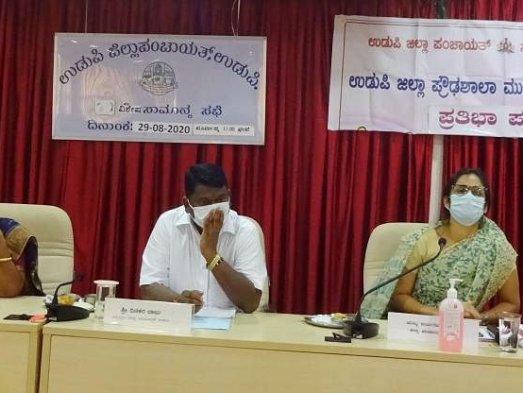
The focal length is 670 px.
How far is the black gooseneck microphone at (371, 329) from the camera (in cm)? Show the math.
Edge pixels: (439, 237), (358, 338)
Physical span across the view ≈ 33.0 cm
Span in pixels = √((439 - 358)² + (338 - 237)²) = 129 px
Distance = focal length · physical span / span in pixels = 670 · 33.0 / 129 = 171.4 cm
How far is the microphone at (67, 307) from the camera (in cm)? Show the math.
Edge pixels: (79, 274), (79, 320)
Physical span across the view ≈ 12.0 cm
Span in pixels = 320 - 274 = 46 px
Distance = focal length · physical span / span in pixels = 670 · 12.0 / 46 = 174.8 cm
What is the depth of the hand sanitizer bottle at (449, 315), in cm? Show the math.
Edge pixels: (451, 278), (451, 352)
Physical span across the view ≈ 17.5 cm
Span in pixels = 352 - 278 = 74 px
Distance = focal length · physical span / span in pixels = 670 · 17.5 / 74 = 158.4 cm
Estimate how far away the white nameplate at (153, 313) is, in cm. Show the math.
Edge pixels: (103, 311), (192, 319)
Physical span across the view ≈ 22.9 cm
Span in pixels = √((192 - 103)² + (319 - 311)²) = 89 px
Distance = focal length · physical span / span in pixels = 670 · 22.9 / 89 = 172.4 cm
